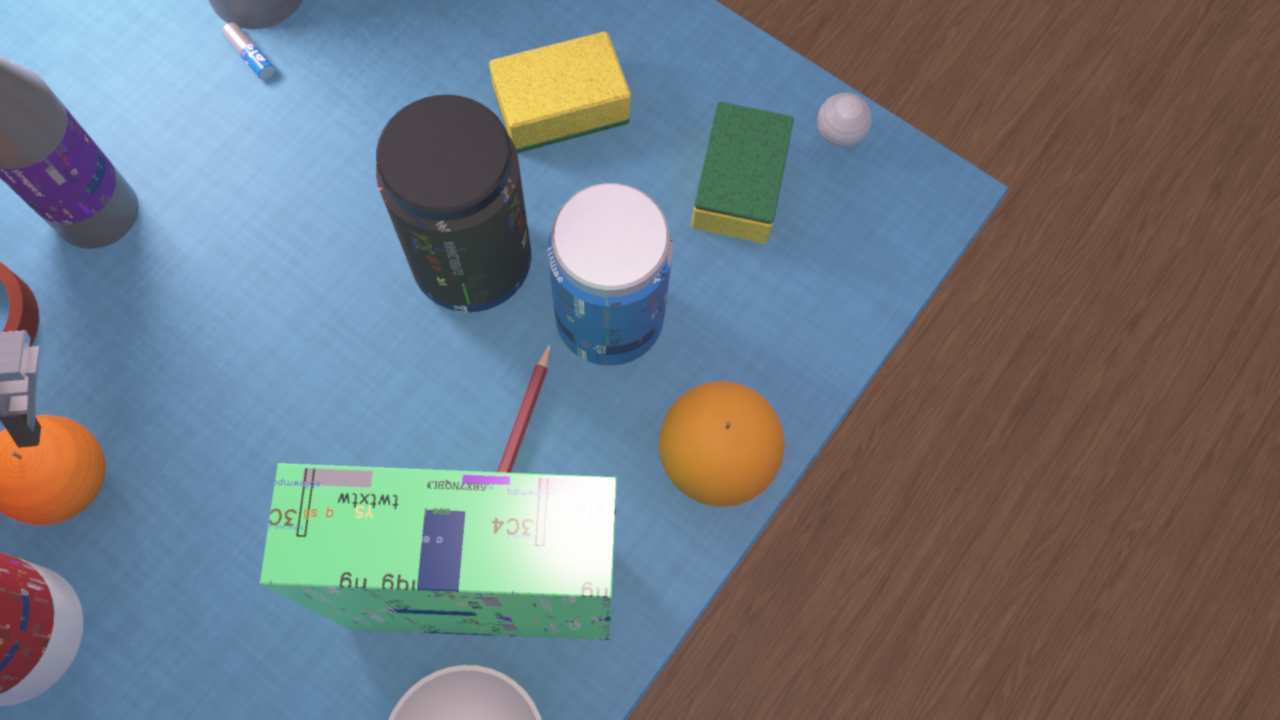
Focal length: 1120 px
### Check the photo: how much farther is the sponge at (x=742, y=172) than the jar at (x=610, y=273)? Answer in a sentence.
The distance from the camera to the sponge at (x=742, y=172) exceeds that to the jar at (x=610, y=273) by 13.4 cm.

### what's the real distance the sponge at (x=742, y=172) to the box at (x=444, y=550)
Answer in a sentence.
The estimated distance from the box at (x=444, y=550) to the sponge at (x=742, y=172) is 38.1 cm.

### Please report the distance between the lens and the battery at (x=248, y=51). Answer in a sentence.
The camera is separated from the battery at (x=248, y=51) by 84.5 cm.

